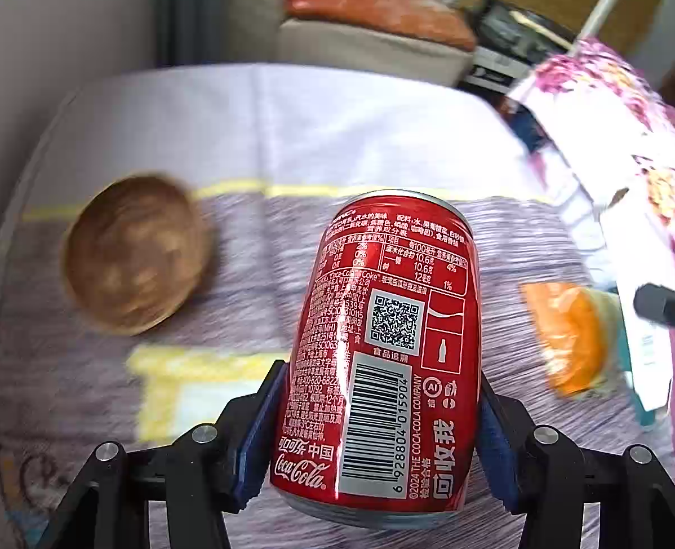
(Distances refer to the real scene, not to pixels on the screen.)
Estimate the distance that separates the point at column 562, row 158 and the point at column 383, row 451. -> Around 78.2 cm.
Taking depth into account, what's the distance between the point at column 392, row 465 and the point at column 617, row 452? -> Around 30.4 cm.
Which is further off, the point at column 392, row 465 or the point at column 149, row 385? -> The point at column 149, row 385.
